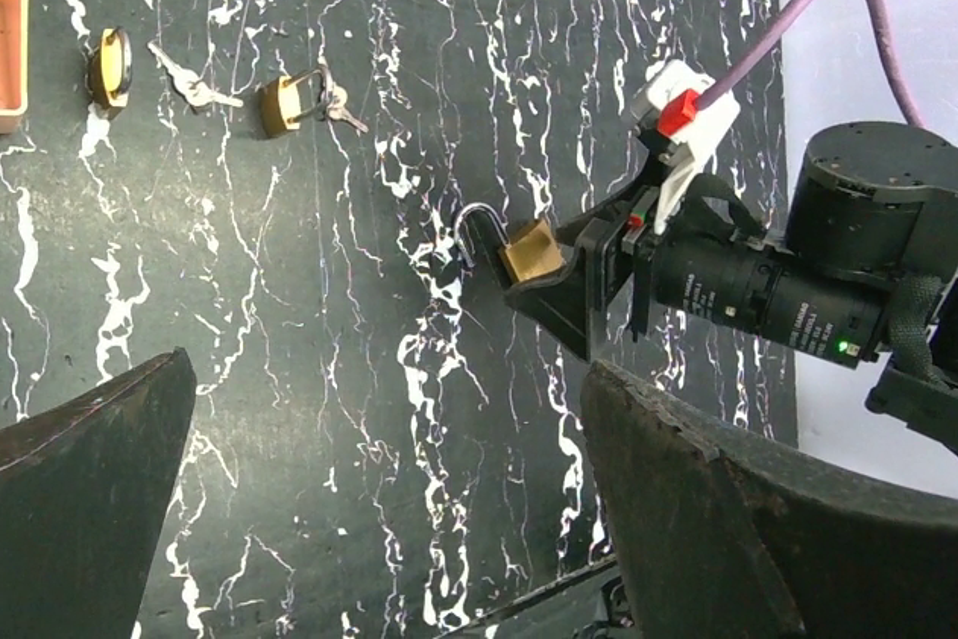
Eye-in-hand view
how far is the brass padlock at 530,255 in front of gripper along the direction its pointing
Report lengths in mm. Something like 243 millimetres.
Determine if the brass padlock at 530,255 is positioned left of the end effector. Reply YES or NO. NO.
